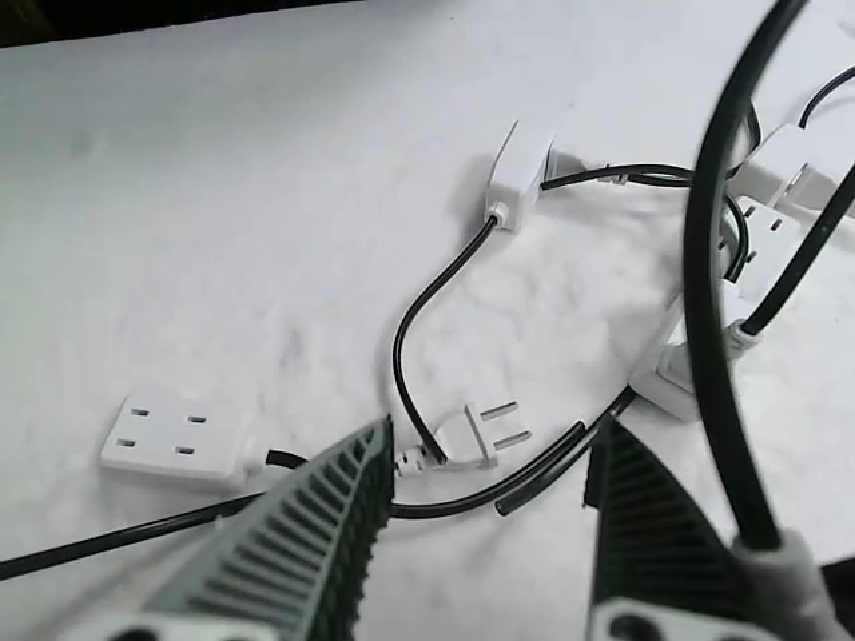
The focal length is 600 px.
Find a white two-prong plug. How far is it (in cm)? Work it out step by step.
Pixel: (473, 437)
Edges: (458, 414), (465, 470)
Size in the image = sqrt((465 - 458)**2 + (470 - 414)**2) = 56 px
True size ~ 2.1 cm
Depth = focal length * true size / size in the image = 600 * 2.1 / 56 = 22.5 cm
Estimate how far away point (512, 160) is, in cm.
28.6
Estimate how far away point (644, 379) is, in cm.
23.1
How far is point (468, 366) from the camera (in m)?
0.25
